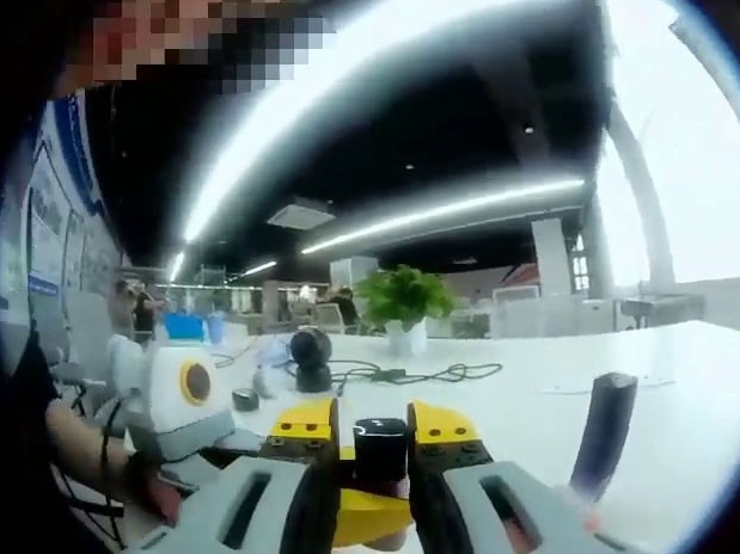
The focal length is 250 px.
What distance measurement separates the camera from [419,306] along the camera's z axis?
32.04 inches

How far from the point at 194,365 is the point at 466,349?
0.94 metres

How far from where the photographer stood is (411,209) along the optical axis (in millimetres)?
4132

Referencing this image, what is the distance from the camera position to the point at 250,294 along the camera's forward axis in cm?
501.9

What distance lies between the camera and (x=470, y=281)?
16.748 feet

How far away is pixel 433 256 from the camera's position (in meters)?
5.43

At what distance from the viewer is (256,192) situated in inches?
130.58

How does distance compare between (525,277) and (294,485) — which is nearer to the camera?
(294,485)

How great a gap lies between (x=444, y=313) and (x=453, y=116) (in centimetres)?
227.9

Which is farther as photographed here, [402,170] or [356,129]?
[402,170]

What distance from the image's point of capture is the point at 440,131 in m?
2.39

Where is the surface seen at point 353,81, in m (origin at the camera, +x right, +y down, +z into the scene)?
(-0.170, -1.702, 1.727)

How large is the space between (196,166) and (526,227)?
6.05 m

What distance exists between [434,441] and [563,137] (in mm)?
3561

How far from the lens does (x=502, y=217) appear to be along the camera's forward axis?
14.194 ft

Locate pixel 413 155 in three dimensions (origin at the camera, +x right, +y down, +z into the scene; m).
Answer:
(0.510, -1.488, 2.827)

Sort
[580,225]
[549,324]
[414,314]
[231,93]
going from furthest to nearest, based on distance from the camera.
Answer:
[580,225] > [231,93] > [549,324] > [414,314]

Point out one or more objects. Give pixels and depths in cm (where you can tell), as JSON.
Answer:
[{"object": "table", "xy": [683, 381]}, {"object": "plant", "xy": [402, 300], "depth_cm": 82.3}, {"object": "bottle", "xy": [380, 450], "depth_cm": 9.0}]
